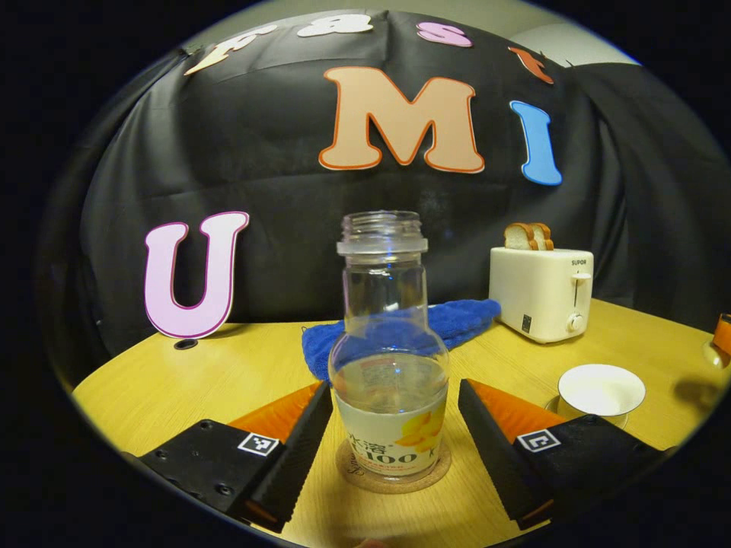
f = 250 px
Which lies at a shorter distance from the camera: the surface at (261, 116) or the surface at (365, 390)?
Answer:
surface at (365, 390)
What's the length of the vector from the surface at (499, 228) to the surface at (512, 226) in m? Just the number.
Answer:
0.109
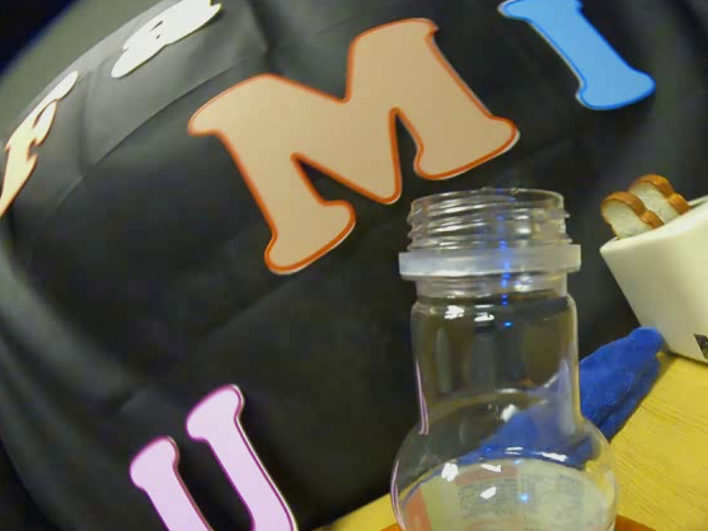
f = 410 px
Which lies at a shorter distance from the camera: the surface at (474, 520) or the surface at (660, 210)?
Answer:
surface at (474, 520)
What's the length of the vector from the uncapped bottle located at (503, 470) to the surface at (483, 267) in m? Just the number.
Answer:
0.048
